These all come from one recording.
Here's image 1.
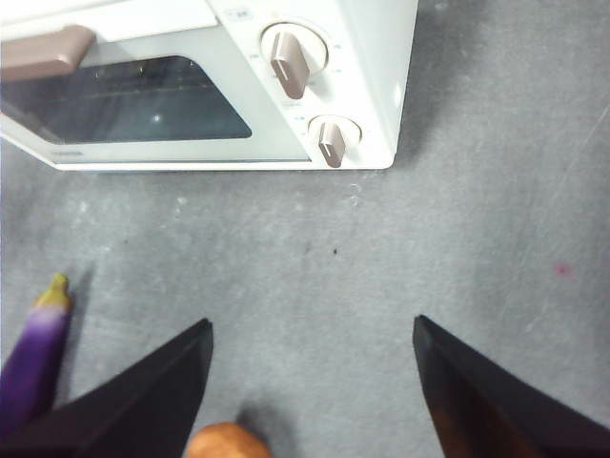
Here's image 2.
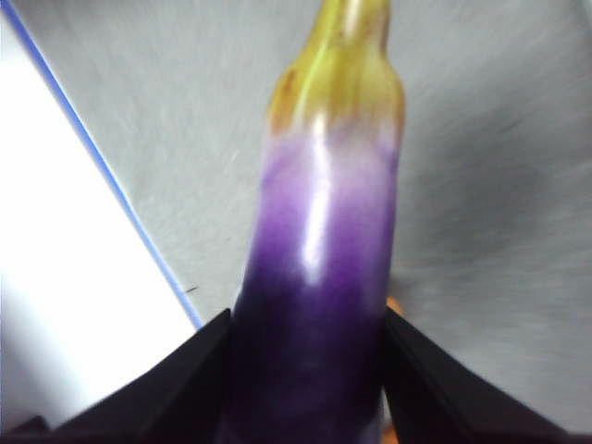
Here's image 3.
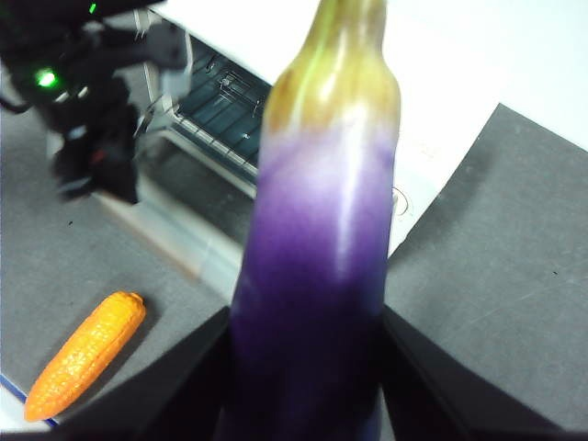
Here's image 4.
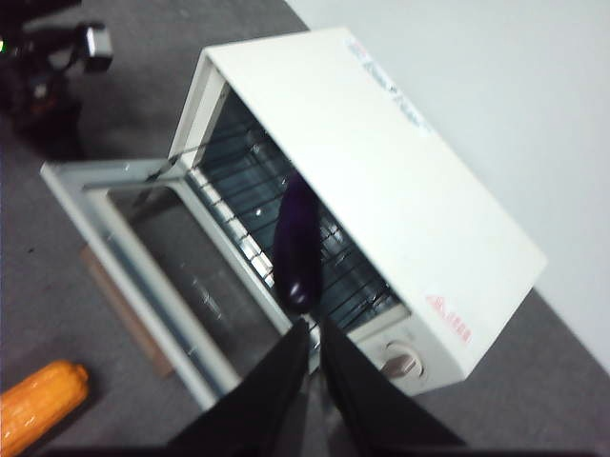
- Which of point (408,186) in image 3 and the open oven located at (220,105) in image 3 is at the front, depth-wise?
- Point (408,186) in image 3
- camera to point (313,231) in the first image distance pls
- 35.8 centimetres
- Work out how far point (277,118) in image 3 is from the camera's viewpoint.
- 9.7 centimetres
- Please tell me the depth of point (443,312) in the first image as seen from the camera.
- 29.8 centimetres
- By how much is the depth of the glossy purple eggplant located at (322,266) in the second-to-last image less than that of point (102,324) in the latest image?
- 33.1 centimetres
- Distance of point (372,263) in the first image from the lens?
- 32.9 centimetres
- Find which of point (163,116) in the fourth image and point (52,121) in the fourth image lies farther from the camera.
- Point (163,116) in the fourth image
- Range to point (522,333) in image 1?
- 27.7 centimetres
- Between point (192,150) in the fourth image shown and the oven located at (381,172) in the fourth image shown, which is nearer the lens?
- The oven located at (381,172) in the fourth image shown
